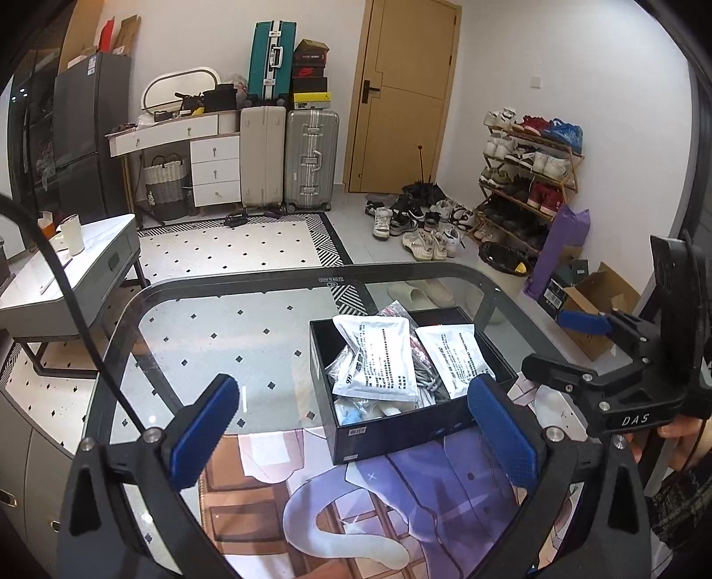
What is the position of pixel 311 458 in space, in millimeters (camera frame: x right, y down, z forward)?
(-38, 146, 213)

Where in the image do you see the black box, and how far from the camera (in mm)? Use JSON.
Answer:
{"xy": [391, 428], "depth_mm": 190}

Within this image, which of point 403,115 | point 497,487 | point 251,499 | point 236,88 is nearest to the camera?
point 251,499

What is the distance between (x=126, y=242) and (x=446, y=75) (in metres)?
2.728

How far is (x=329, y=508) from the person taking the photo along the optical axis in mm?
176

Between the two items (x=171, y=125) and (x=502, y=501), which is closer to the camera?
(x=502, y=501)

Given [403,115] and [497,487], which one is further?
[403,115]

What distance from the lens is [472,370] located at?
0.789 ft

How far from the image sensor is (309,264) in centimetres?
130.0

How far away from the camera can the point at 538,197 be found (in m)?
1.234

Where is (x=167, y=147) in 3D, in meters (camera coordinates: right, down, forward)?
(-1.437, -1.137, 1.501)

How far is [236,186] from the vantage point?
1619mm

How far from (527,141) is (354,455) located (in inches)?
74.79

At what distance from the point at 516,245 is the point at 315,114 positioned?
1.571 m

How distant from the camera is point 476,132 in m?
1.847

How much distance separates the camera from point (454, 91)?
1918 mm

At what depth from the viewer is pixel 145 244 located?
4.334 feet

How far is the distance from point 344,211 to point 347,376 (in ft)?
6.114
